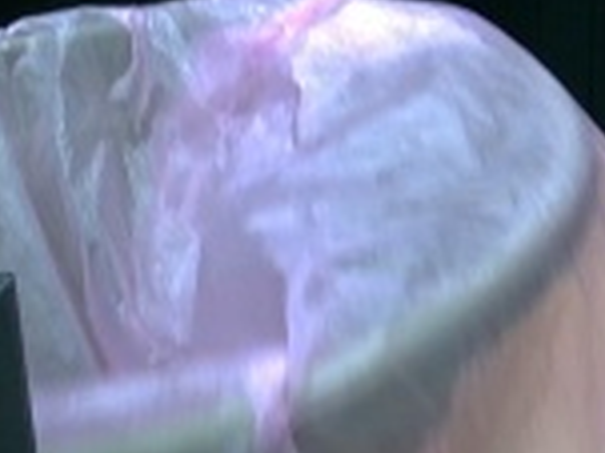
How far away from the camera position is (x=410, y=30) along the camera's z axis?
22.2cm

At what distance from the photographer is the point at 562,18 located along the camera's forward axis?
1.674m

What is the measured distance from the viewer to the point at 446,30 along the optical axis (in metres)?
0.218

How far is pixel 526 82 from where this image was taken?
19.7 cm

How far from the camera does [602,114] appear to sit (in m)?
1.809
